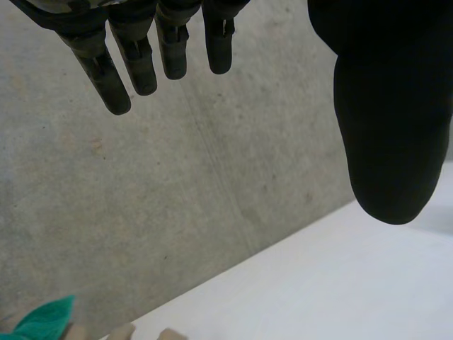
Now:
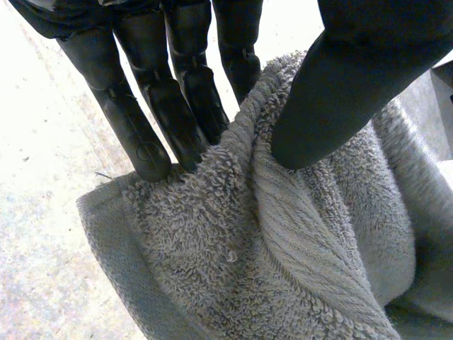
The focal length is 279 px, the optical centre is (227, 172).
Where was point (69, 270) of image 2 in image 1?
[154, 198]
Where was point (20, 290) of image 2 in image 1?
[117, 205]
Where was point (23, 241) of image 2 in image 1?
[122, 166]
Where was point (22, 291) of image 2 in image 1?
[118, 206]
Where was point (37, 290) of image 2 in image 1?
[129, 208]
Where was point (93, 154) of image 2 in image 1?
[185, 100]
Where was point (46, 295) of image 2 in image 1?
[135, 214]
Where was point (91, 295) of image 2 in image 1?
[169, 223]
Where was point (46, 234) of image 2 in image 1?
[140, 163]
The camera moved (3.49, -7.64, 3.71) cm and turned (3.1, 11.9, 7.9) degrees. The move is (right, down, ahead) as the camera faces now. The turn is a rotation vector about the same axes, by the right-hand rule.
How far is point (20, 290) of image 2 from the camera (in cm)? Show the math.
Match in image 1: (117, 205)
Lens distortion: small
Corrected for the turn = (117, 205) rotated by (-3.1, -11.9, -7.9) degrees = (49, 246)
Parallax in y = 246 − 290 = -44 px
Pixels from centre = 246 − 172 = 74 px
Depth = (focal length × move down − pixels from centre × move ahead) ÷ parallax = (279 × (-7.64) − 74 × 3.71) ÷ (-44) = (-2131.56 − 274.54) ÷ (-44) = -2406.1 ÷ (-44) = 54.7 cm
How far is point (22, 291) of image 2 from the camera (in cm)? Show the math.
Match in image 1: (118, 206)
Lens distortion: small
Corrected for the turn = (118, 206) rotated by (-3.1, -11.9, -7.9) degrees = (51, 247)
Parallax in y = 247 − 291 = -44 px
Pixels from centre = 247 − 172 = 75 px
Depth = (focal length × move down − pixels from centre × move ahead) ÷ parallax = (279 × (-7.64) − 75 × 3.71) ÷ (-44) = (-2131.56 − 278.25) ÷ (-44) = -2409.81 ÷ (-44) = 54.8 cm
